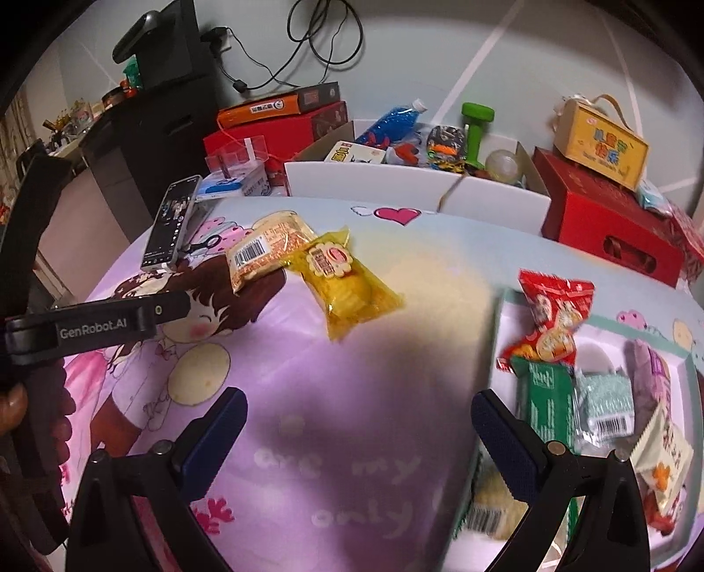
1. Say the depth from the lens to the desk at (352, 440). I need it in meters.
About 0.167 m.
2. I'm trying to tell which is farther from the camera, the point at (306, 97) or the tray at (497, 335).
The more distant is the point at (306, 97).
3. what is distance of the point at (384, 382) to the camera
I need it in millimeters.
192 mm, roughly.
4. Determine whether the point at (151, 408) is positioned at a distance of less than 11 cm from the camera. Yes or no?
No.
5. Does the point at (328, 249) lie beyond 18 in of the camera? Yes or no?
No.
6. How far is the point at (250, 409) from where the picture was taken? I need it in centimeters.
18.4 cm or so.
